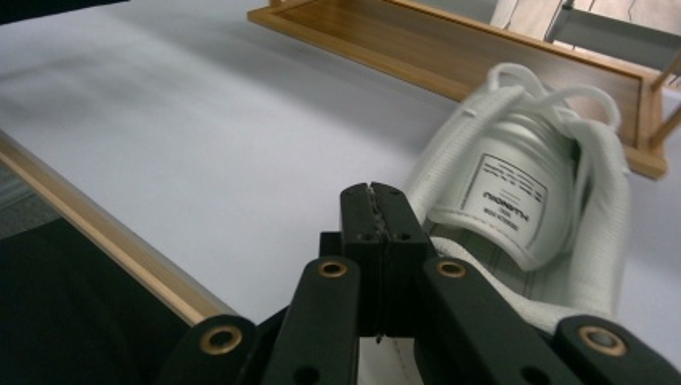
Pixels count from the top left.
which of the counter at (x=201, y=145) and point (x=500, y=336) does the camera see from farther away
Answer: My answer is the counter at (x=201, y=145).
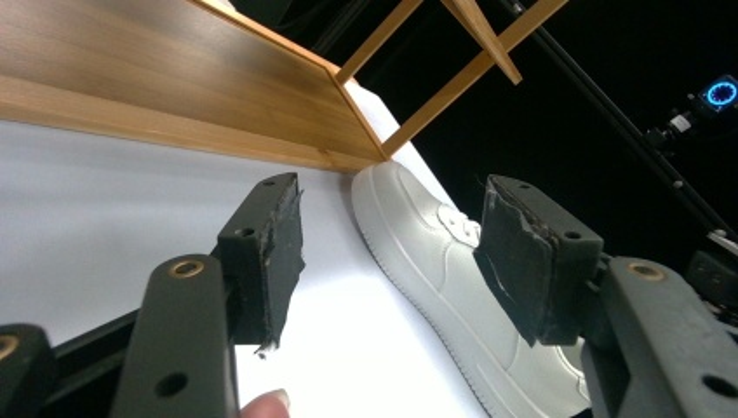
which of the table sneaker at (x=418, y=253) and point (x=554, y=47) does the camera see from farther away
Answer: My answer is point (x=554, y=47).
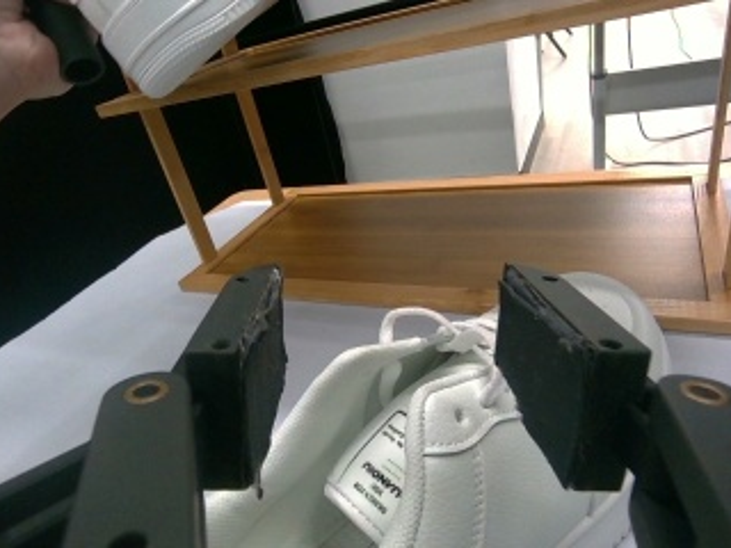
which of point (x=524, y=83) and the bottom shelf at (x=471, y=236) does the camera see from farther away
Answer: My answer is point (x=524, y=83).
